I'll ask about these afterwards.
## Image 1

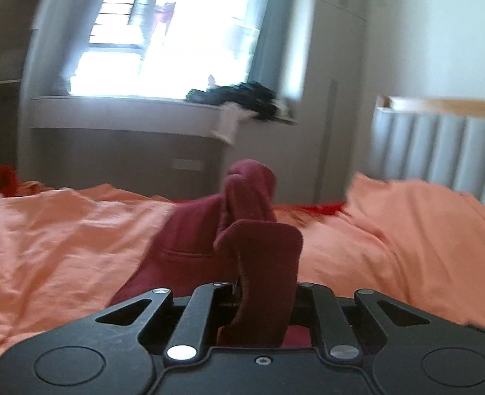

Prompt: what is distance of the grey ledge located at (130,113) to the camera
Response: I'd estimate 1.58 m.

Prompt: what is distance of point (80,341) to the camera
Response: Point (80,341) sits about 0.06 m away.

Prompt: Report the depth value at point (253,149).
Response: The depth is 1.85 m.

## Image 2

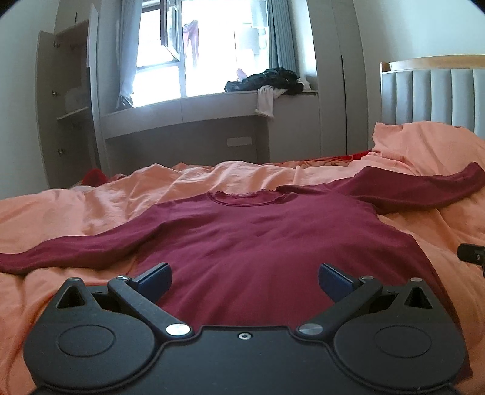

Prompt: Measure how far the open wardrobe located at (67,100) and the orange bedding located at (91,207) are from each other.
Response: approx 1.80 m

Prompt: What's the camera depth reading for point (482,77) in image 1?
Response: Maybe 0.96 m.

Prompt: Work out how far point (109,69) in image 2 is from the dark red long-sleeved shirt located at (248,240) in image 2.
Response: They're about 2.20 m apart.

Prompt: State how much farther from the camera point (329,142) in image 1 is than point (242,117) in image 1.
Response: The gap is 0.28 m.

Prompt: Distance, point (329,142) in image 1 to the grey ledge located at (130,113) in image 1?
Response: Just about 1.42 m.

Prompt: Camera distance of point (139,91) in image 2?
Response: About 2.03 m.

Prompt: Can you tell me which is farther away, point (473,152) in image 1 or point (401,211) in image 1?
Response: Point (473,152) in image 1 is further away.

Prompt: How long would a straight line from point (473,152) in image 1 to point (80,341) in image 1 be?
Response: ~1.31 m

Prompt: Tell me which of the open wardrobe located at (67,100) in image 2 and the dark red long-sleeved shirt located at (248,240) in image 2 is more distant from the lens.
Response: That's the open wardrobe.

